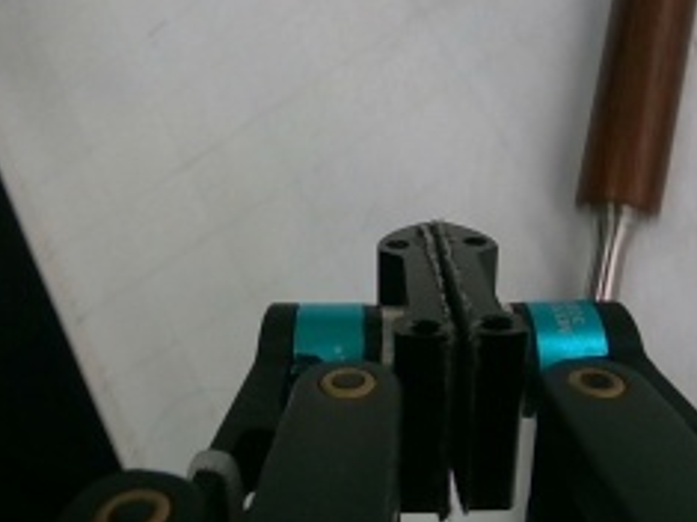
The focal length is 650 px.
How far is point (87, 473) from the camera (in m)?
0.297
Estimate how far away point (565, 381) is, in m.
0.070
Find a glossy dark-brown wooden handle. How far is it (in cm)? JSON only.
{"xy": [653, 84], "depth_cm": 13.4}
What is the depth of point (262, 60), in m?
0.171
